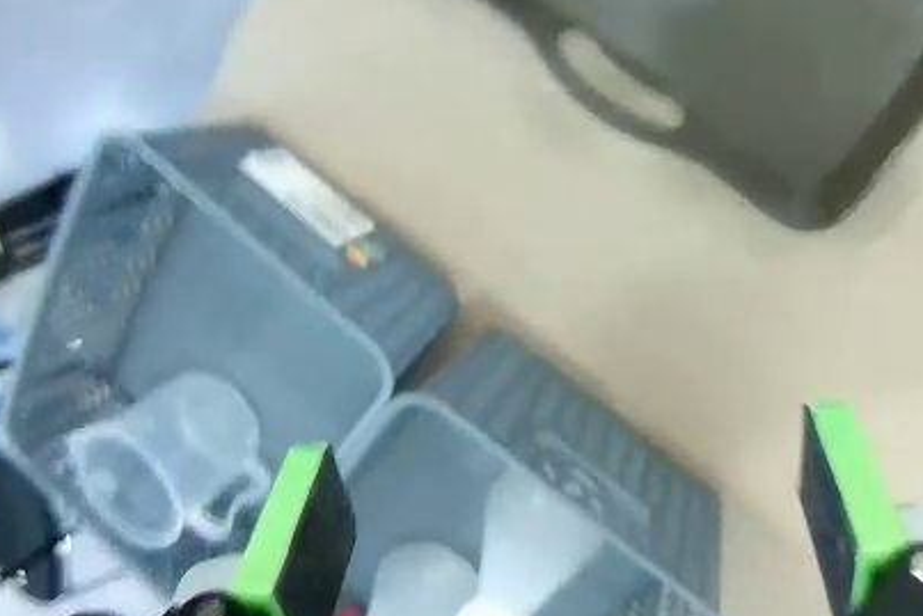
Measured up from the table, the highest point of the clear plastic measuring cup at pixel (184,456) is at 119 mm.
